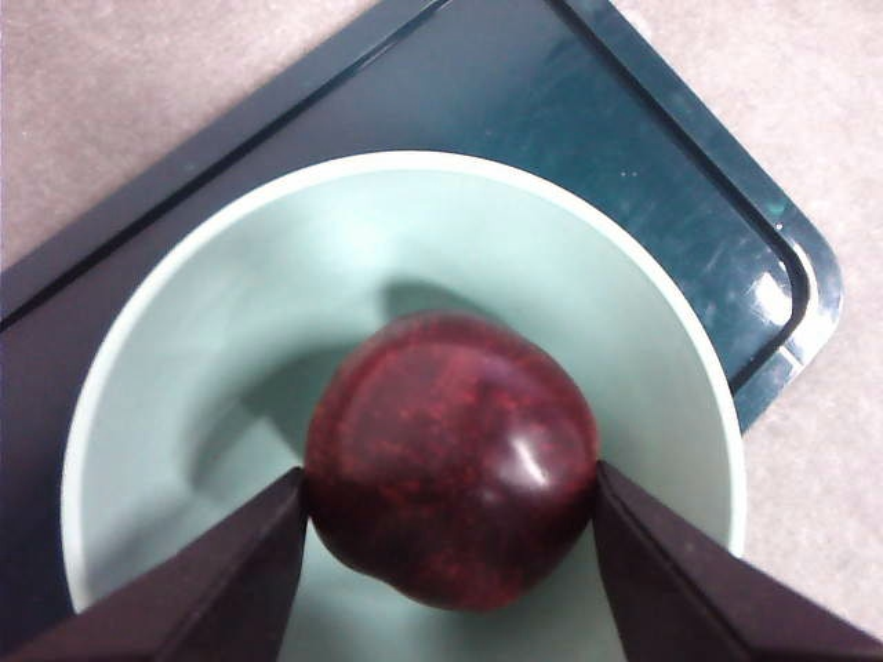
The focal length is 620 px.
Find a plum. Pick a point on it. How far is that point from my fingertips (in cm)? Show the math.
Where the fingertips would meet: pixel (456, 482), depth ≈ 12.3 cm
Plum: pixel (454, 459), depth ≈ 10.4 cm
Ahead = object depth − fingertip depth = 10.4 − 12.3 = -1.9 cm
Right of the fingertips ≈ -0.1 cm
Down from the fingertips ≈ -0.8 cm
Distance = √(ahead² + right² + down²) = √((-1.9)² + (-0.1)² + (-0.8)²) = 2.1 cm
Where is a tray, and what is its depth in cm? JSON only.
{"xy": [621, 124], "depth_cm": 19.8}
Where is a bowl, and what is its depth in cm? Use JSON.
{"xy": [209, 346], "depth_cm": 13.5}
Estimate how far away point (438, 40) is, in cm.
19.4
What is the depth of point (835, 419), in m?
0.193
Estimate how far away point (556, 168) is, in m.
0.192
